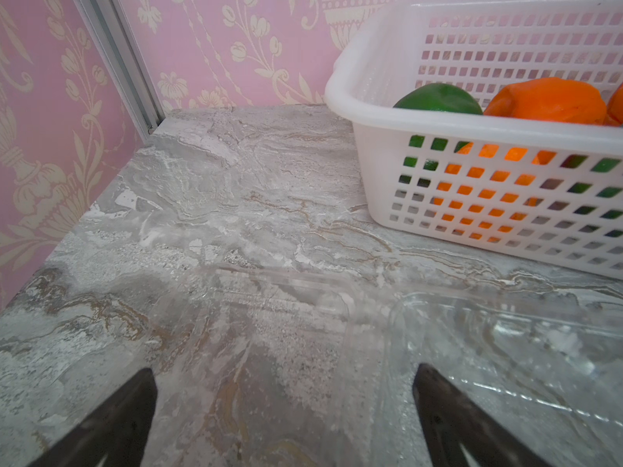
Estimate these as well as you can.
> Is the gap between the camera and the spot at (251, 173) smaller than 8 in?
No
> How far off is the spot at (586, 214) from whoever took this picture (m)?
0.150 m
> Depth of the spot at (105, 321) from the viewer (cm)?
17.2 cm
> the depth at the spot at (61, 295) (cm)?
18.5 cm
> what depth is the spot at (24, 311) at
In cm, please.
17.6 cm
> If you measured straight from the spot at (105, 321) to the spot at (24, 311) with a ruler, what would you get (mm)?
70 mm
